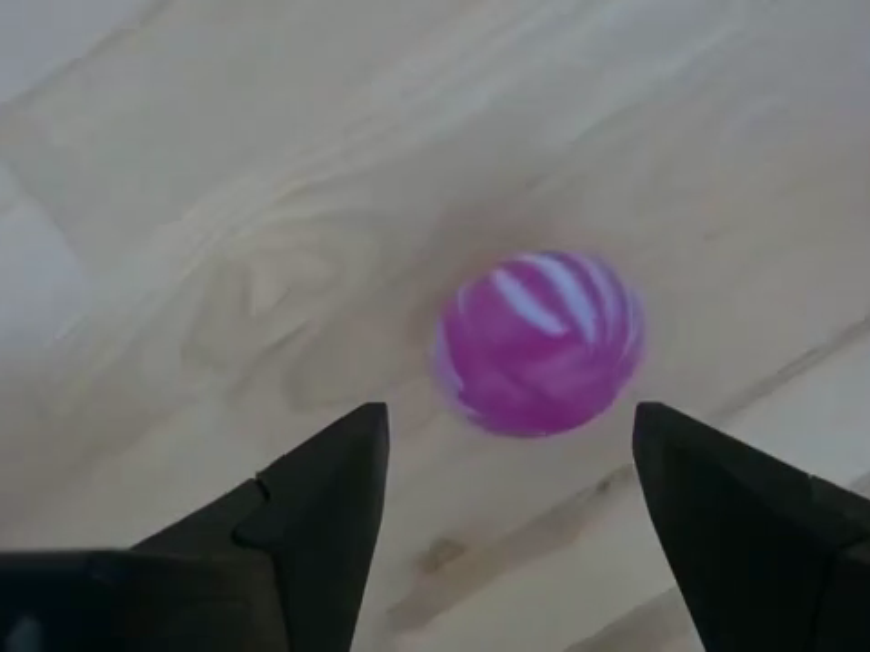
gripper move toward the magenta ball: 1 cm to the right; 1 cm up; 3 cm forward
